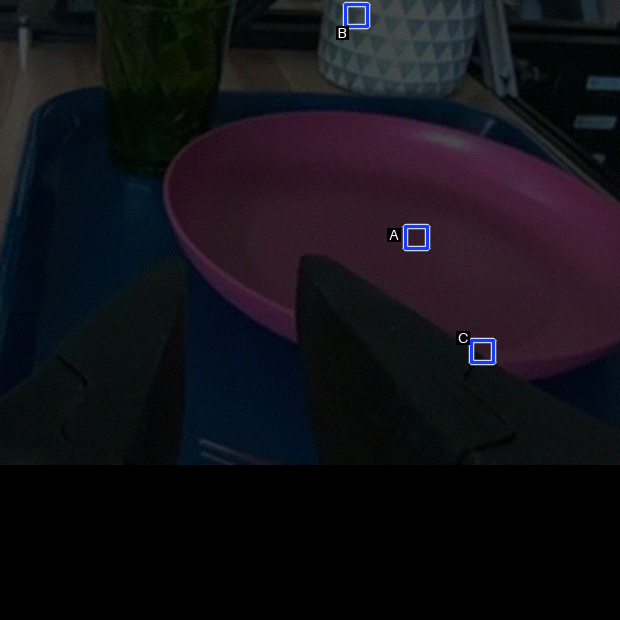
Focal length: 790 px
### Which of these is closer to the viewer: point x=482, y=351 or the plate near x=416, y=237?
Point x=482, y=351.

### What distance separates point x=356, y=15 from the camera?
25.7 in.

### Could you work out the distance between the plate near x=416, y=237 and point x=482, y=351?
4.0 in.

